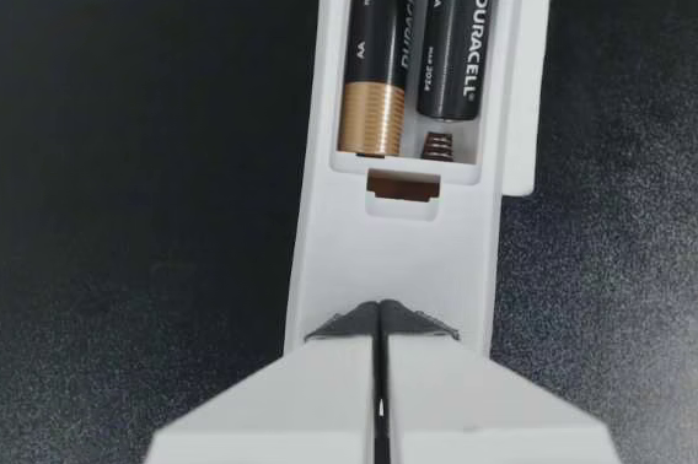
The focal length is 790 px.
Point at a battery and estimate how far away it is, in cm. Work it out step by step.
Position in the image: (458, 20)
Endpoints: (423, 53), (485, 60)
Size in pixels = sqrt((485 - 423)^2 + (60 - 53)^2) = 62 px
True size: about 1.3 cm
Depth = focal length * true size / size in pixels = 790 * 1.3 / 62 = 16.6 cm
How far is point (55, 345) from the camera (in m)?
0.189
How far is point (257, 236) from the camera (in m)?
0.189
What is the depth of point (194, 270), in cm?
18.9
